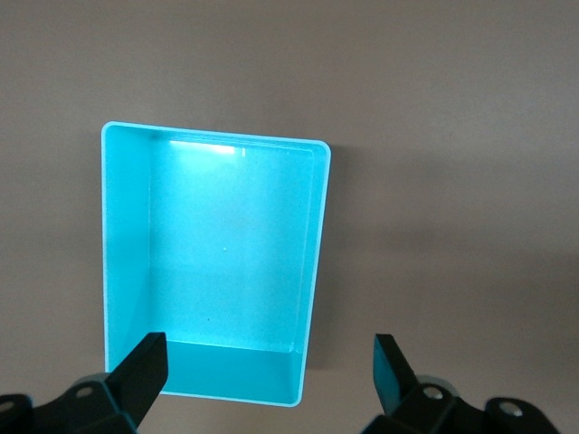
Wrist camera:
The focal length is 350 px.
How much lateral travel brings the tool tip in line with the blue container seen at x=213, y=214?
9.8 centimeters to the left.
End effector frame, image vertical: up or down toward the blue container?
Up.
tcp to the blue container along the approach axis, how far
32.3 centimeters.
